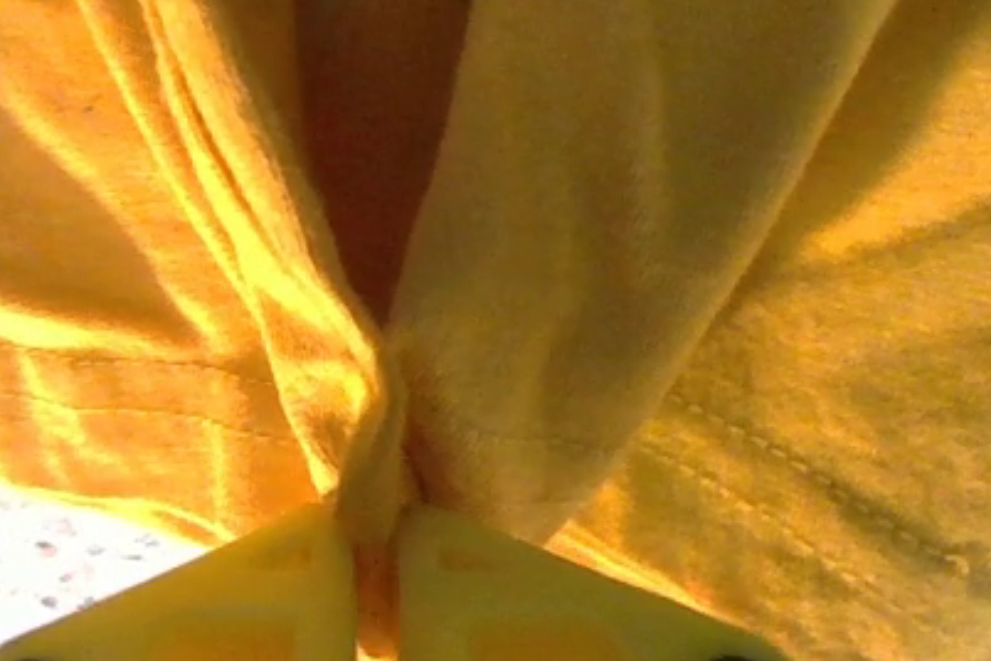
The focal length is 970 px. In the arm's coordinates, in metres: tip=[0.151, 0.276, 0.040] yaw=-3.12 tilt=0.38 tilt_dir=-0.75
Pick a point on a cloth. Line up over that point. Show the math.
Cloth: pixel (526, 67)
Where the gripper would land: (435, 448)
Error right in the picture ≈ 0.011 m
Error up in the picture ≈ 0.046 m
Picture right, in the arm's axes = (cos(yaw), sin(yaw)) = (cos(-3.12), sin(-3.12)) = (-1.000, -0.022)
Picture up, in the arm's axes = (-sin(yaw), cos(yaw)) = (0.022, -1.000)
Move = error right · picture right + error up · picture up = 0.011 · (-1.000, -0.022) + 0.046 · (0.022, -1.000) = (-0.010, -0.046) m
Goal = tip + move = (0.151, 0.276) + (-0.010, -0.046) = (0.141, 0.230) m
Distance to move = √((-0.010)² + (-0.046)²) = 0.047 m
Lined up to begin with (within 0.02 m)? 0.047 ≥ 0.02, so no
